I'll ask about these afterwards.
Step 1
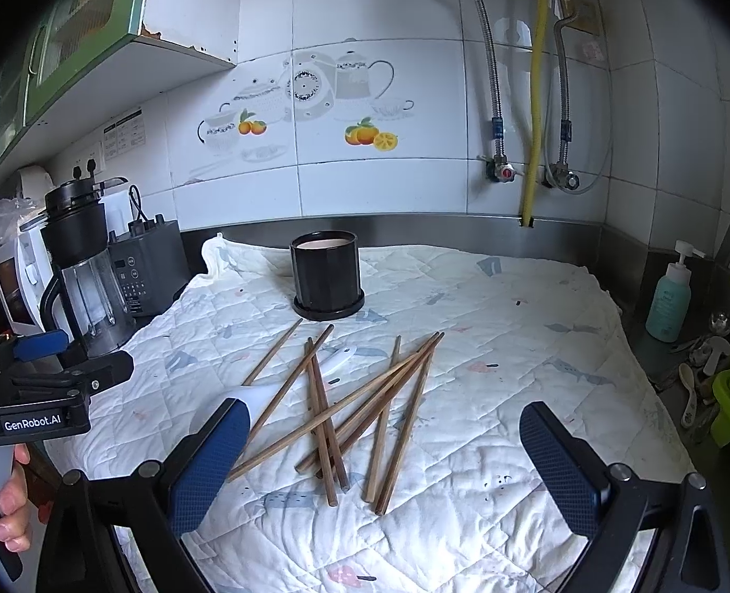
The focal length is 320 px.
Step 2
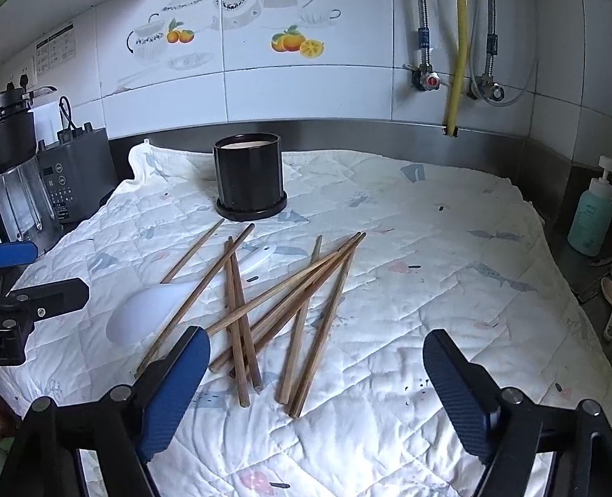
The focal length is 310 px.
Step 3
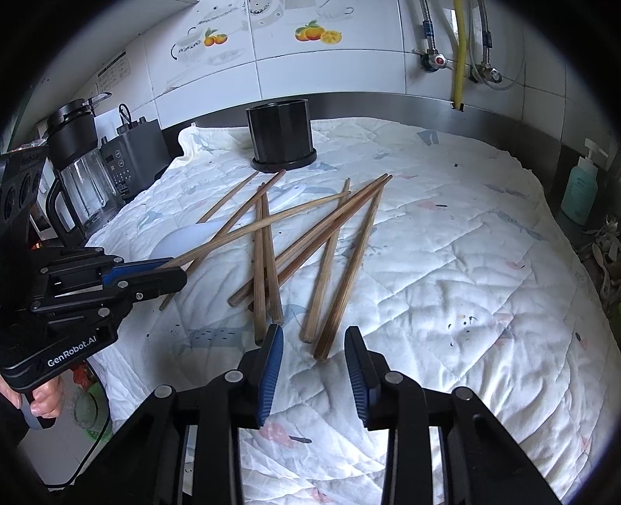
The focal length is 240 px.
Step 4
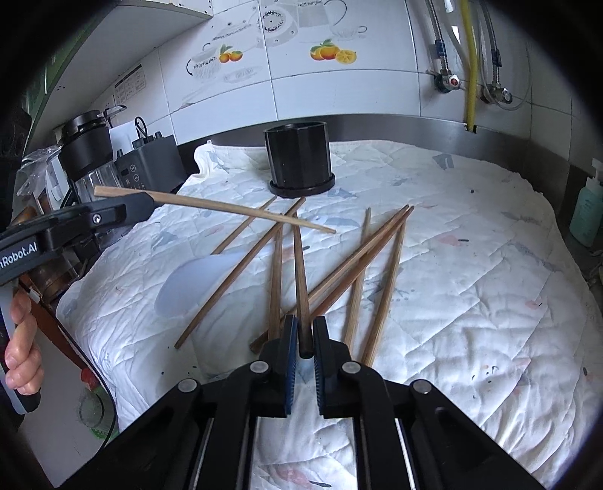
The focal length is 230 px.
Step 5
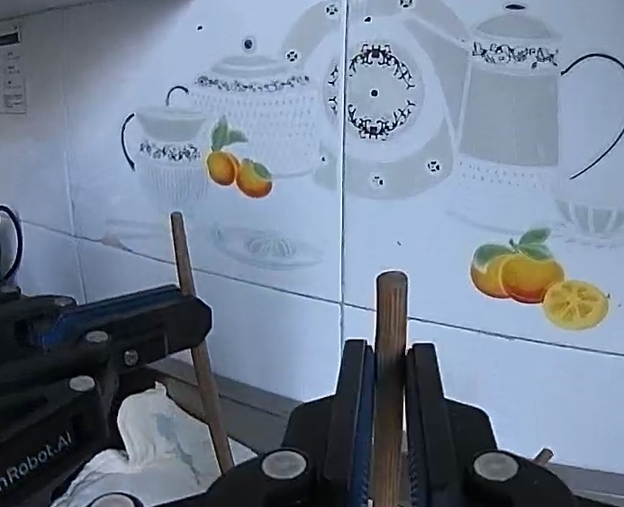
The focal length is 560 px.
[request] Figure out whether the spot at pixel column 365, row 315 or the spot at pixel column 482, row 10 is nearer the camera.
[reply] The spot at pixel column 482, row 10.
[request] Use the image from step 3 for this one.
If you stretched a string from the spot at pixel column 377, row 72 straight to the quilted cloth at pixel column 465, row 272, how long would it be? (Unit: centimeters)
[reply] 46.7 cm.
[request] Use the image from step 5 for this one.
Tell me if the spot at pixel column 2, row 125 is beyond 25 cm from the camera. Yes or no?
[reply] Yes.
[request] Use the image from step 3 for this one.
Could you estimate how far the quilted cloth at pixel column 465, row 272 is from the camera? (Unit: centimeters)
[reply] 16.1 cm.
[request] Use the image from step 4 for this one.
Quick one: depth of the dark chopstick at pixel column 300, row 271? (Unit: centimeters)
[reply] 18.5 cm.
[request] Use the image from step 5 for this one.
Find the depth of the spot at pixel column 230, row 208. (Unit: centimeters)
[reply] 45.0 cm.
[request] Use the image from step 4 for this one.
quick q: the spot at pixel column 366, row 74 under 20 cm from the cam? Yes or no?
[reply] No.
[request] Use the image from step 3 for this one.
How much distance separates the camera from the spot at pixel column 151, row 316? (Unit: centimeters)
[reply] 16.5 cm.
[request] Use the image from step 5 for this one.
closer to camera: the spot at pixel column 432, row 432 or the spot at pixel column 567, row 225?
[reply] The spot at pixel column 432, row 432.
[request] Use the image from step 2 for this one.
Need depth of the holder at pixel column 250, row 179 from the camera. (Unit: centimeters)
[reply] 41.7 cm.
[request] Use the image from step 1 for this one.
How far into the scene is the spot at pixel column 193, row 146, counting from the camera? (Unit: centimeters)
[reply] 58.0 cm.
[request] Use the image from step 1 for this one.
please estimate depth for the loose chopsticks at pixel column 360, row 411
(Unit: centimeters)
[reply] 28.7 cm.
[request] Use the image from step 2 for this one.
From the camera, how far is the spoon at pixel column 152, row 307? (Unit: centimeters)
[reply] 28.2 cm.
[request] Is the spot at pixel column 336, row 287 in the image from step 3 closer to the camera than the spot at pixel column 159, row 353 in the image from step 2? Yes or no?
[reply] Yes.
